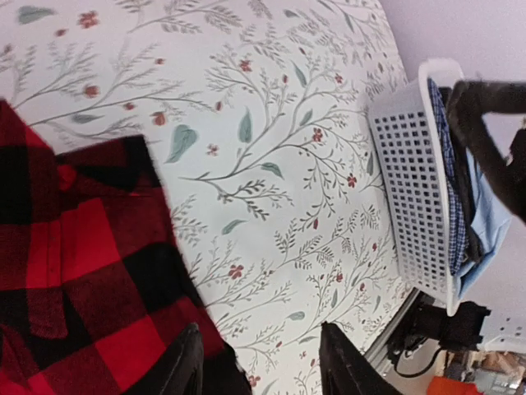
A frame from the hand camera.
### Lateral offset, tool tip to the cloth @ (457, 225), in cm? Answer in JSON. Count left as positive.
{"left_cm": -21.8}

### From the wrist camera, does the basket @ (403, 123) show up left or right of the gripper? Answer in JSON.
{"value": "right"}

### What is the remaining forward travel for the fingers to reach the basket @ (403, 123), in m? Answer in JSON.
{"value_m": 0.233}

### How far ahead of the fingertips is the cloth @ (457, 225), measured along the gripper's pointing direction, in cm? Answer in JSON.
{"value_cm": 15.7}

